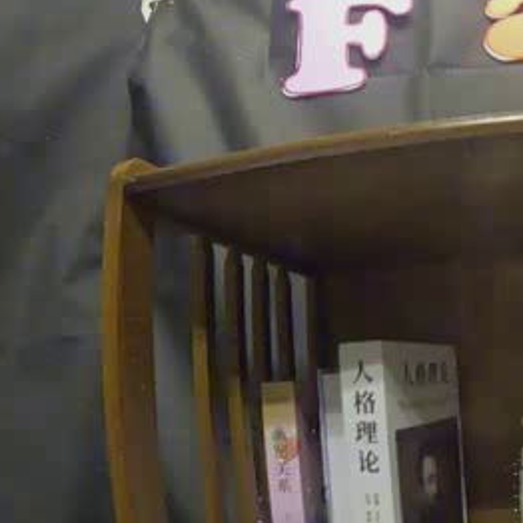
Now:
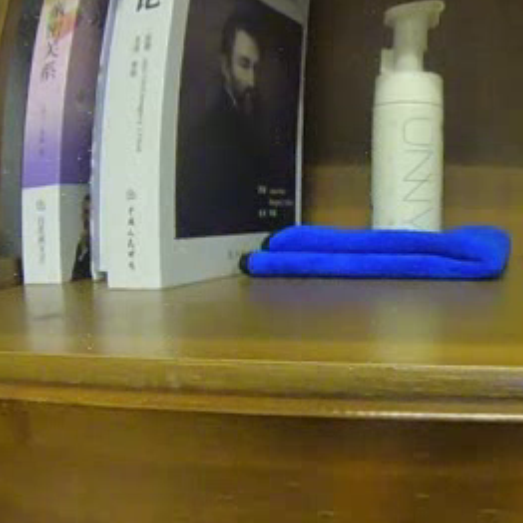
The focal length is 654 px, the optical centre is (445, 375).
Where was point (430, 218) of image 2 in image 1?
out of view
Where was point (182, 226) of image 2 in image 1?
out of view
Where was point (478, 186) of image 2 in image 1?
out of view
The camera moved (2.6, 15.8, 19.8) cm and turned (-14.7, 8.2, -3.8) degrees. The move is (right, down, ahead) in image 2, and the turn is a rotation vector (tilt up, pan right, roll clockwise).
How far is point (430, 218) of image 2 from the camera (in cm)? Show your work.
In image 1: out of view, so can't triangulate
Depth ≈ 37.5 cm
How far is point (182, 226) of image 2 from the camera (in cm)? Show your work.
In image 1: out of view, so can't triangulate
Depth ≈ 29.3 cm
